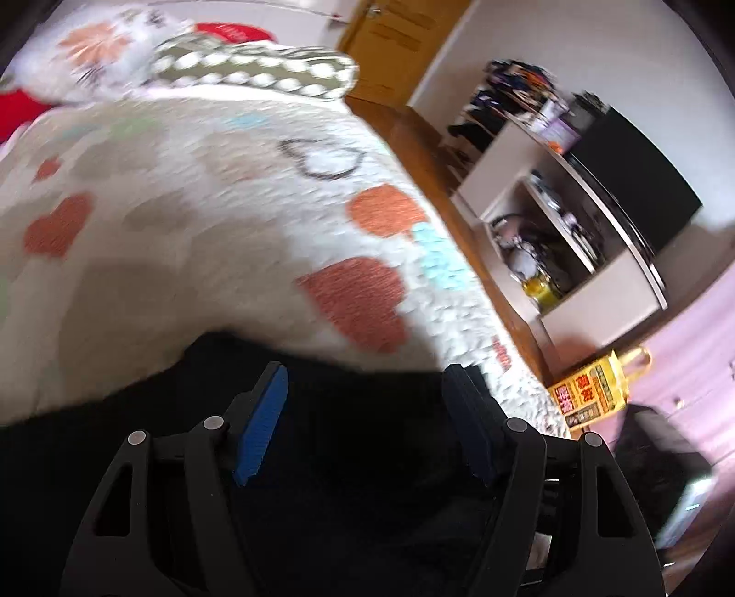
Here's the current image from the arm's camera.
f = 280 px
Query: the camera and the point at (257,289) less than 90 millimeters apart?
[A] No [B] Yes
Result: A
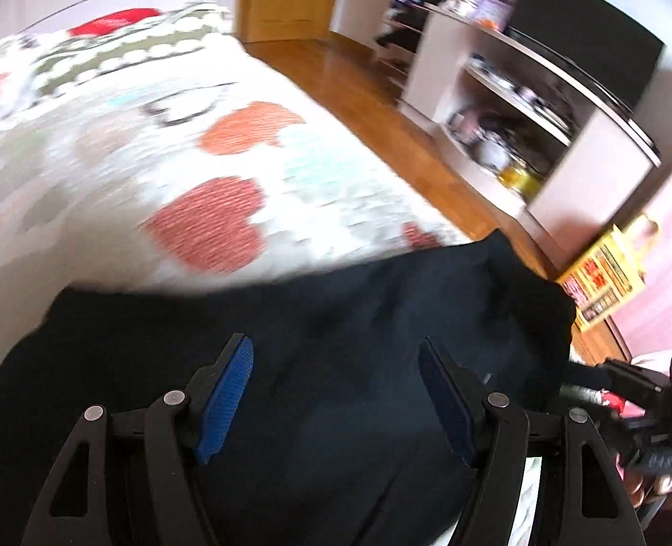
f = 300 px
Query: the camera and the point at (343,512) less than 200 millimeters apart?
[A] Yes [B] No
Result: A
